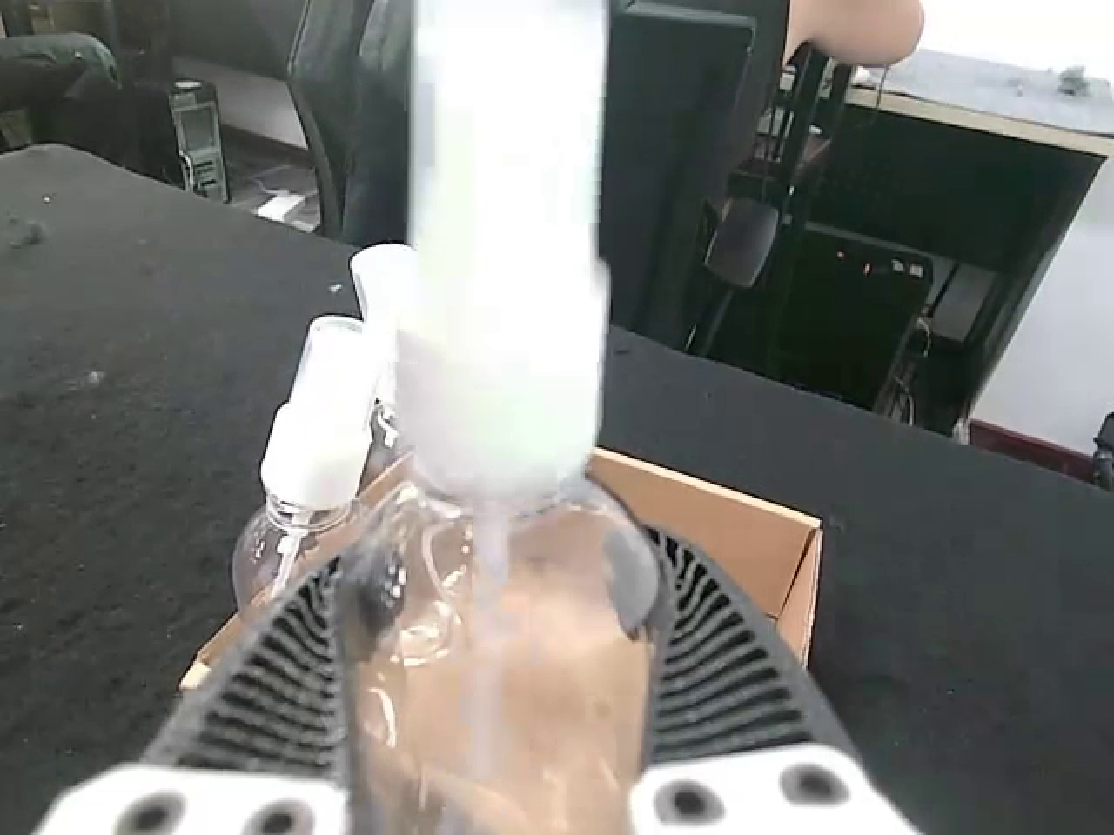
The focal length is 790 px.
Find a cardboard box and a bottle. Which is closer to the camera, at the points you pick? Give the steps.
Cardboard box: pixel (763, 543), depth ≈ 29.4 cm
Bottle: pixel (319, 444), depth ≈ 19.0 cm
Compare the depths: 19.0 < 29.4
Closer: bottle
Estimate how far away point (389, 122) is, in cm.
68.1
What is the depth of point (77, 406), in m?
0.42
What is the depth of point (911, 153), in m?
1.41
